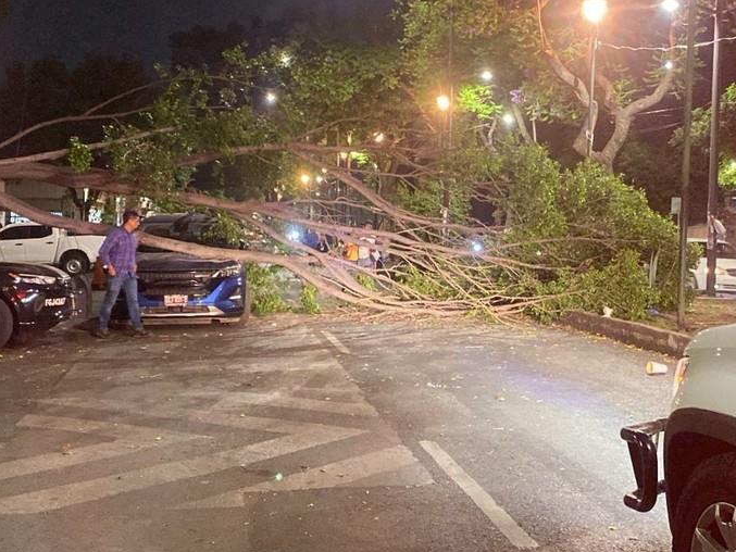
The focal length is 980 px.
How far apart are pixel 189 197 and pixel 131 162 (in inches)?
39.5

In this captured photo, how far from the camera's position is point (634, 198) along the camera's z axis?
17.4 meters

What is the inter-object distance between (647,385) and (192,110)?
8.89m

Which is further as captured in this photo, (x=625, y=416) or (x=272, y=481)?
(x=625, y=416)

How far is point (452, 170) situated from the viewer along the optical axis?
16.3m

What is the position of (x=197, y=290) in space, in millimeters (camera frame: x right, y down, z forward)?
(-2451, 207, 14380)

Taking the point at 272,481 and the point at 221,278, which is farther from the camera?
the point at 221,278

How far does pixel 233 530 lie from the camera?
18.1ft

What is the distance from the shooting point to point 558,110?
29764mm

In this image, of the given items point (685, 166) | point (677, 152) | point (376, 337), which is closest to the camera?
point (376, 337)

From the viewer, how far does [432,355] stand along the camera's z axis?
12284 mm

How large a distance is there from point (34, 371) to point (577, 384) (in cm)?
588

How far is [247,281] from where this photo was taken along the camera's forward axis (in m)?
15.5

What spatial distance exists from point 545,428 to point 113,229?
25.6 ft

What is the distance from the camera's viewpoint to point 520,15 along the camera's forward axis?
22975mm

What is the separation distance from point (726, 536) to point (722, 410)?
45 centimetres

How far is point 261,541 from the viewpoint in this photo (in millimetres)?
5324

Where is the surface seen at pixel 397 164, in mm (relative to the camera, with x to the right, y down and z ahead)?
(538, -2016, 17707)

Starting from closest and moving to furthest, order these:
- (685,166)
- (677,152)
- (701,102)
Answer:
(685,166), (701,102), (677,152)

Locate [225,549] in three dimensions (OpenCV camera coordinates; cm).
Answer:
(-74, 142, 521)

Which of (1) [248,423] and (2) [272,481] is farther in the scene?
(1) [248,423]

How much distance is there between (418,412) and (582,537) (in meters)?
3.50

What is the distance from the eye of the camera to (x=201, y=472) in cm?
674
